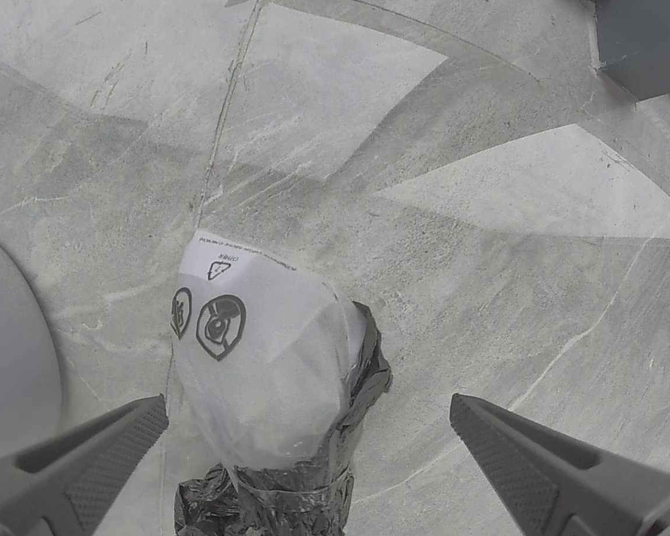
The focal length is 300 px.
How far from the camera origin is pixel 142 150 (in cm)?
18.5

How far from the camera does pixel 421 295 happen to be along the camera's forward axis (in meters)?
0.20

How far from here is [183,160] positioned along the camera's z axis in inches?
7.39

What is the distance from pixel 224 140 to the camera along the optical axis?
0.615ft
